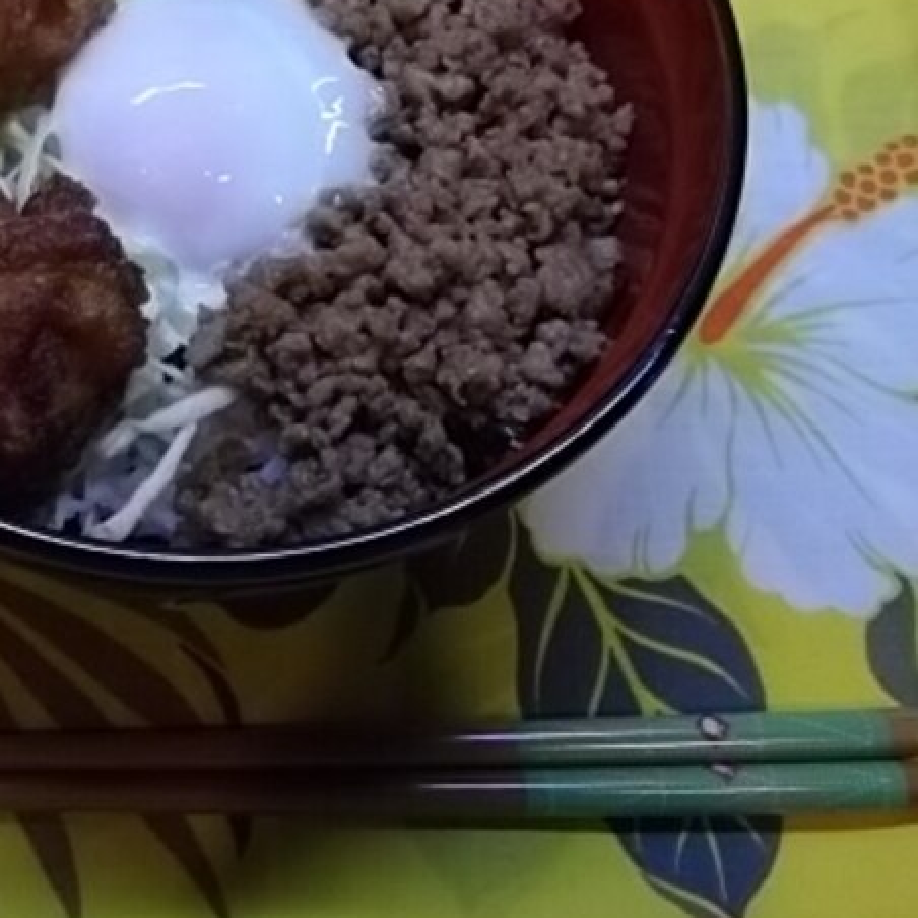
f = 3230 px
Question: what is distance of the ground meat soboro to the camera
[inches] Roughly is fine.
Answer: 19

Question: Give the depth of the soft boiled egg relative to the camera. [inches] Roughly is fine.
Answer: 20

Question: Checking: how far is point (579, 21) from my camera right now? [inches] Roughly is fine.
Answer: 20

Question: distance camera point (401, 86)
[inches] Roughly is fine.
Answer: 20

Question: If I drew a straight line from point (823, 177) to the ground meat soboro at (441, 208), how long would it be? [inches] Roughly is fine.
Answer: 4

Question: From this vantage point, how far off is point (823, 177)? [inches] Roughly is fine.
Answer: 22

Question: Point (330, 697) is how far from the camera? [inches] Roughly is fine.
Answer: 20

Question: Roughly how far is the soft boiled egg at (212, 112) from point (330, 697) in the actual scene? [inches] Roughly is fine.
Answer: 4

